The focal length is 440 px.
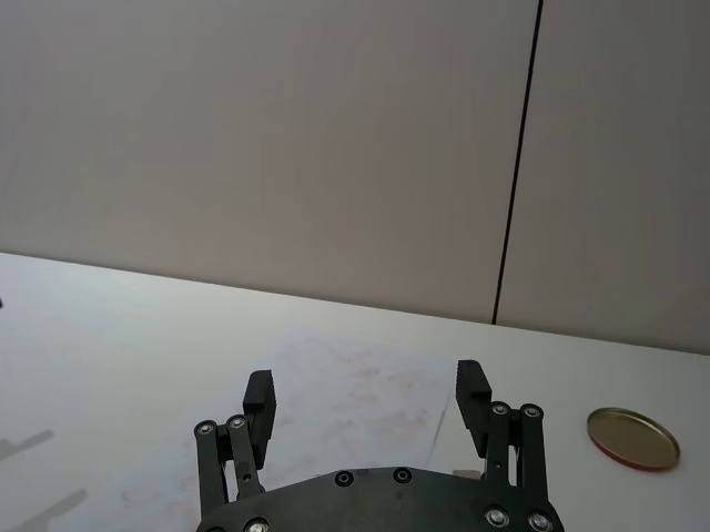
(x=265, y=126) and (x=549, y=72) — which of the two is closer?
(x=549, y=72)

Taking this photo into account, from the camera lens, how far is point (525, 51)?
41.5 cm

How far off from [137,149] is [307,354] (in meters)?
0.366

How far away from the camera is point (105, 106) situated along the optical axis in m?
0.568

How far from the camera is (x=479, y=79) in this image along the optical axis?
0.435 m

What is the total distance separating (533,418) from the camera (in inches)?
5.44

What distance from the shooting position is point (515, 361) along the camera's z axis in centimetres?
46.1

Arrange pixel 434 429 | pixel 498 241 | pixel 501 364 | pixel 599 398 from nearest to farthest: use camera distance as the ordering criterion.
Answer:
pixel 434 429, pixel 599 398, pixel 501 364, pixel 498 241

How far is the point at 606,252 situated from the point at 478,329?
16.2cm

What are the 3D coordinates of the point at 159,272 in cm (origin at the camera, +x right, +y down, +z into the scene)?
(-29.1, 0.9, 65.4)

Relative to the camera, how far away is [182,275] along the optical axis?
64.4cm

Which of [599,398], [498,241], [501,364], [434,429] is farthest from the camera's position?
[498,241]

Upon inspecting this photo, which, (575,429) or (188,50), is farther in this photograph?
(188,50)

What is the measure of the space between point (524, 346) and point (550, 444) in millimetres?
147

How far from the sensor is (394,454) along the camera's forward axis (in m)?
0.345

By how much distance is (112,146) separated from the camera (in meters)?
0.590

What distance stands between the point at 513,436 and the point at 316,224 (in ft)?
1.431

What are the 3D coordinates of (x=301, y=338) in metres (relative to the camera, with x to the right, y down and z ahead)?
(-0.059, 0.082, 0.496)

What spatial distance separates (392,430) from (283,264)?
291 millimetres

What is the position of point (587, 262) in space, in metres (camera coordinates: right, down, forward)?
(0.256, -0.005, 0.476)

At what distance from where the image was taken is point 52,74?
572mm

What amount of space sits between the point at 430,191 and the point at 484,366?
19.9cm
